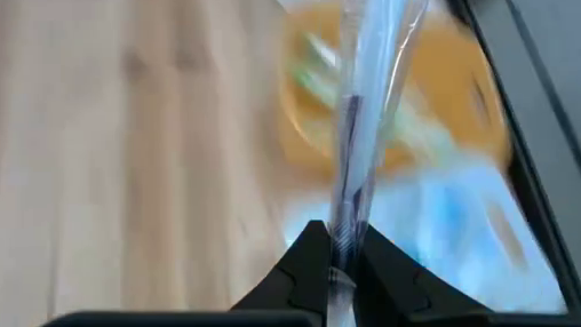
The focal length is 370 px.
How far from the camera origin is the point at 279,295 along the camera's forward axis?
6.3 cm

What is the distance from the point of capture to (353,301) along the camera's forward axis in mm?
89

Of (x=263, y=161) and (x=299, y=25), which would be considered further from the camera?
(x=263, y=161)

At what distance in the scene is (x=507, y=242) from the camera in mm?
304

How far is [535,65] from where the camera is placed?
1.975 meters

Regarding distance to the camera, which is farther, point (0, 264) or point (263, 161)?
point (263, 161)

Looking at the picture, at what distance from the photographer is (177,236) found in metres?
0.301

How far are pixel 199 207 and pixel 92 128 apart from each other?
11.2cm

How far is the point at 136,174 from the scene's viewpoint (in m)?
0.313

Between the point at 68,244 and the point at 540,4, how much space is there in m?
2.765

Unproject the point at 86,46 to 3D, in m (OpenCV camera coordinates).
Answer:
(-0.186, -0.107, 0.347)

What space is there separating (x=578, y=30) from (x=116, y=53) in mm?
2752

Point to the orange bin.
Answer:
(396, 114)

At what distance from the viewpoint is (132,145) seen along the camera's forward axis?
0.321 meters

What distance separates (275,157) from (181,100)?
0.102 metres

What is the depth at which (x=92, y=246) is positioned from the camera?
28.3 centimetres

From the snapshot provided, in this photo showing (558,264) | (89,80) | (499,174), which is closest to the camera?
(499,174)

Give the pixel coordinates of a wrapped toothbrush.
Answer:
(363, 137)

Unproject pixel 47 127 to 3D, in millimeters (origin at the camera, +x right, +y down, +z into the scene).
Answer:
(-198, -29, 309)
